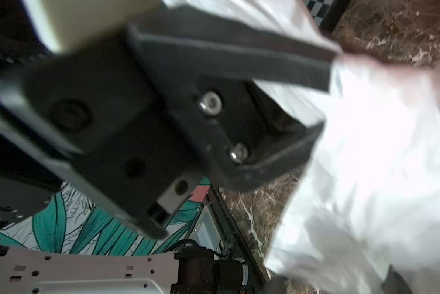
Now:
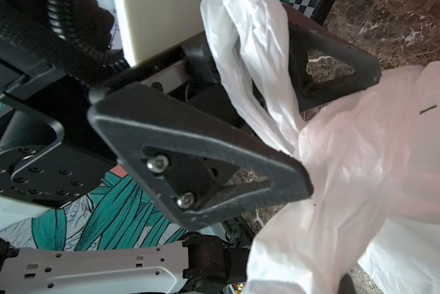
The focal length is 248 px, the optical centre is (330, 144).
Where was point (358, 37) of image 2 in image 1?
[364, 52]
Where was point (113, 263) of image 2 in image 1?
[97, 272]
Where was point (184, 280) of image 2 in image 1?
out of view
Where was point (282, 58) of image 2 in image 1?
moved
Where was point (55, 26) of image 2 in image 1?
moved
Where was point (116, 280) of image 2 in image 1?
[99, 291]
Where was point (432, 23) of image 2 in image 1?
out of view
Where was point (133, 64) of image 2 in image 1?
moved
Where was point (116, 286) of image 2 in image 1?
out of view
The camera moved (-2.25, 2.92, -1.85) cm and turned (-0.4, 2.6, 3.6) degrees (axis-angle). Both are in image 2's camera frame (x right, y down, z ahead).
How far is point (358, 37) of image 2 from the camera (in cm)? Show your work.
Match in image 1: (364, 52)
Lens distortion: small, but non-square pixels can throw off triangulation
Depth by eye ≈ 50.6 cm
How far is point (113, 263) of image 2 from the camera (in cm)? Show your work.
Match in image 1: (97, 272)
Lens distortion: small, but non-square pixels can throw off triangulation
Depth by eye ≈ 35.1 cm
